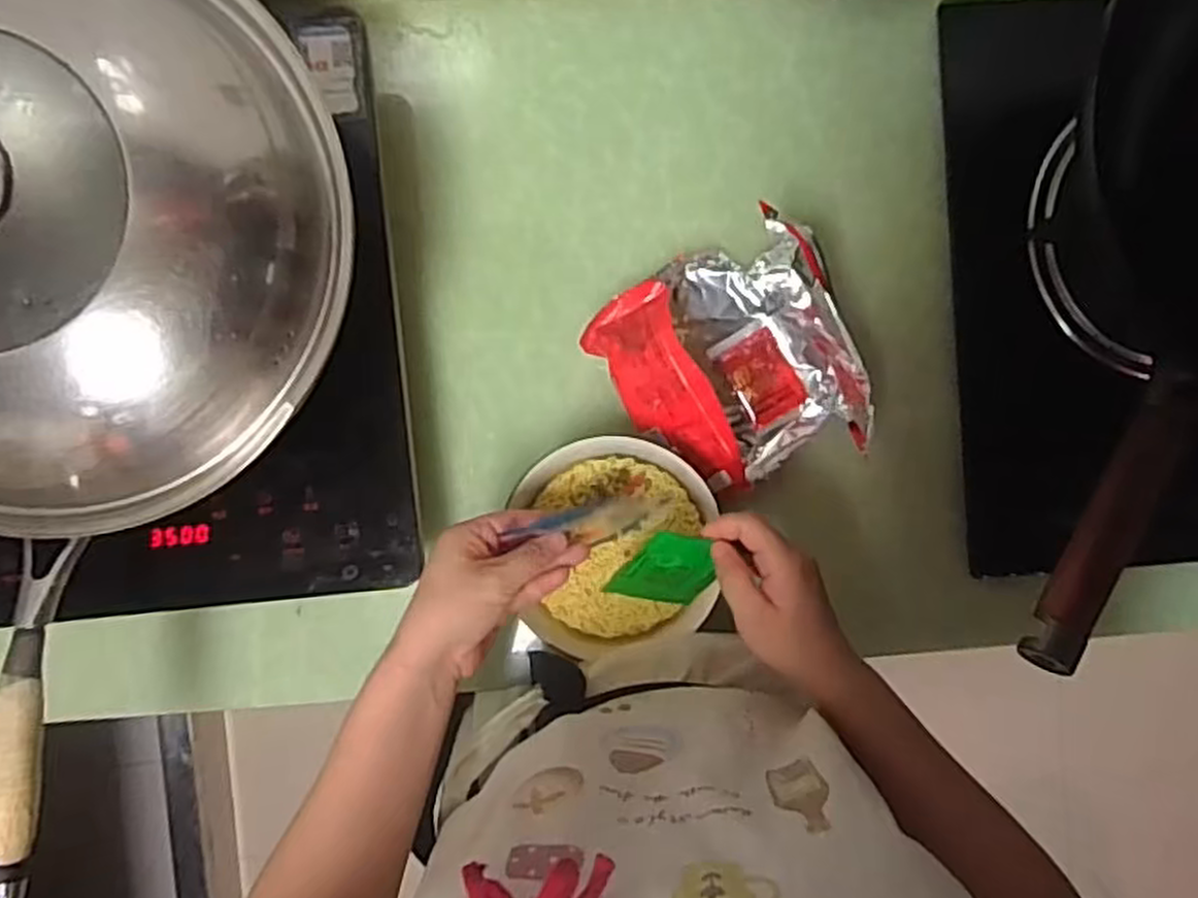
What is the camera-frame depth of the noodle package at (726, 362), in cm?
57.3
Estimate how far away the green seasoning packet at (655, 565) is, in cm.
49.6
